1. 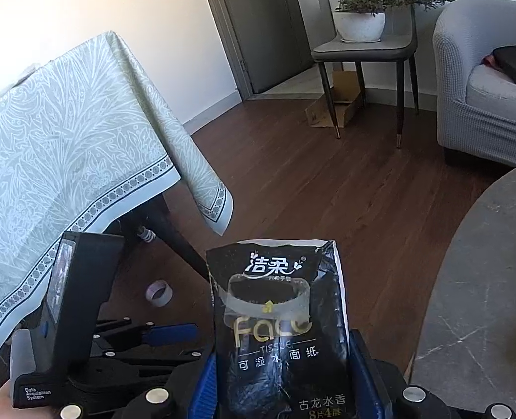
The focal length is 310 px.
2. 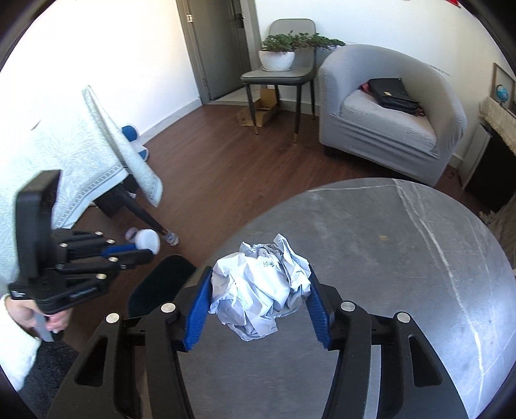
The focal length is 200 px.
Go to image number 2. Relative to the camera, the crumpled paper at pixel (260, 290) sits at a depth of 94 mm.
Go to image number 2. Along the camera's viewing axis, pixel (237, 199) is 933 mm out.
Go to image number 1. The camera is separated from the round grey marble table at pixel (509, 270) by 127 mm.
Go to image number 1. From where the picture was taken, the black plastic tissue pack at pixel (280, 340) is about 99 mm away.
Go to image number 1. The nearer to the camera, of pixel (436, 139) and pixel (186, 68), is pixel (436, 139).
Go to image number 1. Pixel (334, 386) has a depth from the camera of 91 mm.
